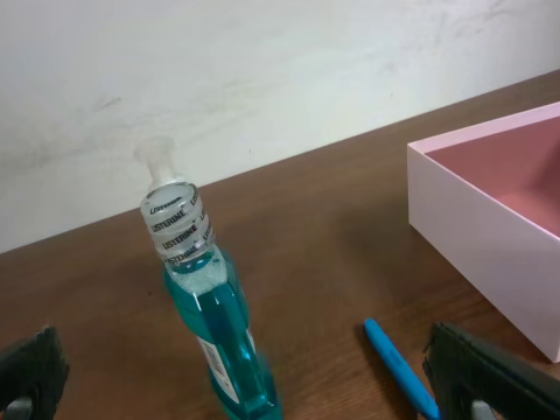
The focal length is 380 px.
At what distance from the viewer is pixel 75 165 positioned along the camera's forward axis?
55.0cm

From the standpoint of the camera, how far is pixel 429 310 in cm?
31.6

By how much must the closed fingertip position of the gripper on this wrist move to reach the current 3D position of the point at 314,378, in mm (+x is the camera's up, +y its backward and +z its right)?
(-91, -188, 34)

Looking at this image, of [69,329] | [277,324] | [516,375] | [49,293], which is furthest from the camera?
[49,293]

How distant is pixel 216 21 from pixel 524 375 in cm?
56.1

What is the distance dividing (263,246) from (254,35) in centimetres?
31.9

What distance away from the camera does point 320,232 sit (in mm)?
441

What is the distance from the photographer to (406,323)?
308 mm

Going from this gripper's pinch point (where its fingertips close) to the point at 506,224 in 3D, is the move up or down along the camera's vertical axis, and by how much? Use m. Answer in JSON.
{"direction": "up", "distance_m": 0.024}

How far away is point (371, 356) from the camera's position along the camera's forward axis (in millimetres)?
289

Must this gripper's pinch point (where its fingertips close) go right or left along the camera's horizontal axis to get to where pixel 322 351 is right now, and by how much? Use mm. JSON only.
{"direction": "right", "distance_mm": 42}

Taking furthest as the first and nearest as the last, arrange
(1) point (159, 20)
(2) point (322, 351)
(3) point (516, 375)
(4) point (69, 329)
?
(1) point (159, 20) → (4) point (69, 329) → (2) point (322, 351) → (3) point (516, 375)

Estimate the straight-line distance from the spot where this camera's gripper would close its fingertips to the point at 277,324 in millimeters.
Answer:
250

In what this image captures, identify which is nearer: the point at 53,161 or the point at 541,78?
the point at 53,161

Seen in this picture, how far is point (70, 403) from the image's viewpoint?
29.9 cm

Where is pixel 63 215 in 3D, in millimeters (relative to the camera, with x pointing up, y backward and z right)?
(-8, -577, -345)

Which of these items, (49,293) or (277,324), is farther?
(49,293)

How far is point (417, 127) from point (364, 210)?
0.27 m

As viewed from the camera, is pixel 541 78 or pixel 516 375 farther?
pixel 541 78

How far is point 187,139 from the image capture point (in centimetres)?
58.7

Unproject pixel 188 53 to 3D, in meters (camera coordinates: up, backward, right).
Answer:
(0.225, -0.534, -0.132)

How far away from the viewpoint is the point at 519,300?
0.28m

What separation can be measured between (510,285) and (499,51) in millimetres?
573

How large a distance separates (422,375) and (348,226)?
0.20 meters

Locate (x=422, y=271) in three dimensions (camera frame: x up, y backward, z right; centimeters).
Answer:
(-5.6, -35.5, 12.9)

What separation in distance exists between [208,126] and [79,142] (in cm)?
19.3

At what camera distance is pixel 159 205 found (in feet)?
0.60
